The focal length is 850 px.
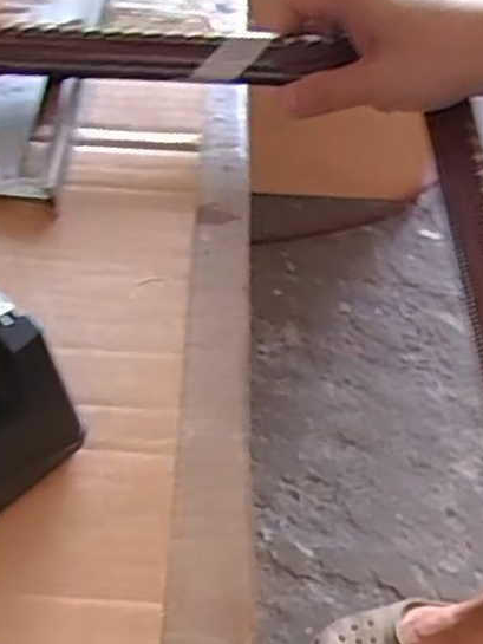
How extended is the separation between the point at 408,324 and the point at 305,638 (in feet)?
1.754

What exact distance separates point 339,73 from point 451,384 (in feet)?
3.042

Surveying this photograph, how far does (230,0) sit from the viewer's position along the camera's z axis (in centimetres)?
57.8

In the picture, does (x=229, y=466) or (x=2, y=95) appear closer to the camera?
(x=229, y=466)

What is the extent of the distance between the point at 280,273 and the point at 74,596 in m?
1.071

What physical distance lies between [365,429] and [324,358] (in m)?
0.133

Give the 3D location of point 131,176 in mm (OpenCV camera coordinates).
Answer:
(-62, -80, 486)

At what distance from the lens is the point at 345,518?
119.6 cm

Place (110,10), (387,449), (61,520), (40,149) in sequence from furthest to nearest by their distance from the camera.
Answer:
1. (387,449)
2. (110,10)
3. (40,149)
4. (61,520)

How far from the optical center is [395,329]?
4.521 feet

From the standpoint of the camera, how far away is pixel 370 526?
1.191 m

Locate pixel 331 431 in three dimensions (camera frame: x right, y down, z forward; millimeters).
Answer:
(134, 167, 1267)

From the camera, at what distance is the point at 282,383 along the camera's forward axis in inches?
51.33

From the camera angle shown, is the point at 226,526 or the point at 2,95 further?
the point at 2,95

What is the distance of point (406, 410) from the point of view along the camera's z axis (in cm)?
130.0

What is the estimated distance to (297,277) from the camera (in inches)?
55.26

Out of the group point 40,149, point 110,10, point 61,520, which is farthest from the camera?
point 110,10

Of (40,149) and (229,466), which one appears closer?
(229,466)

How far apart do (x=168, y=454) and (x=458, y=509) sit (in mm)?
918

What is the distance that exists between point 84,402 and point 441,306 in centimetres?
108.5

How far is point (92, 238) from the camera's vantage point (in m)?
0.457

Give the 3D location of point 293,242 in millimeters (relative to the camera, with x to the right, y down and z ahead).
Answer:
(85, -126, 1427)

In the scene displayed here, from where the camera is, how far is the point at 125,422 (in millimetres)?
397
